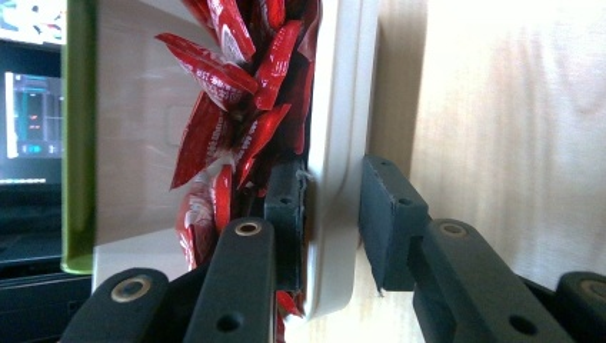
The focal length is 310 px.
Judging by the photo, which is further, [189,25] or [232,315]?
[189,25]

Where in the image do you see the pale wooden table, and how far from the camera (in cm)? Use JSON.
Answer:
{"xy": [515, 107], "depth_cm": 9.8}

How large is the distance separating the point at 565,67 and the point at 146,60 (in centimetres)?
19.8

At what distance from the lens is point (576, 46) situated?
8.4cm

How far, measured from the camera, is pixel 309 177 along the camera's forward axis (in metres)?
0.096

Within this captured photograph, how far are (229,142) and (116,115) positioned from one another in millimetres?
93

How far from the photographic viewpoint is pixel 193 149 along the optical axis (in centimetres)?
11.7

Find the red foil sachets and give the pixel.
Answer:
(229, 86)

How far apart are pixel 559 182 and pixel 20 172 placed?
209.9 cm

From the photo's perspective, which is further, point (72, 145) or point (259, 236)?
point (72, 145)

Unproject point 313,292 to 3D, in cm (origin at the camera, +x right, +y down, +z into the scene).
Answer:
(0.3, 3.8, 9.7)

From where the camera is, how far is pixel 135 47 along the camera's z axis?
177 millimetres

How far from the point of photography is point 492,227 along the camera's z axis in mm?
104

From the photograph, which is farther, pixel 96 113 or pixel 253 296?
pixel 96 113

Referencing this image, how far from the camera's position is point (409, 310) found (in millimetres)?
129

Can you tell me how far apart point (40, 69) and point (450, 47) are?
6.483 ft

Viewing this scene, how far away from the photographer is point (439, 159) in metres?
0.122

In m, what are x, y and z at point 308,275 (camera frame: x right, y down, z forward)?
(0.002, 0.032, 0.097)

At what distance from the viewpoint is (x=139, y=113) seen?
18.6 cm

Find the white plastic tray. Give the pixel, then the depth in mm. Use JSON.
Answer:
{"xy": [332, 143], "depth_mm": 95}
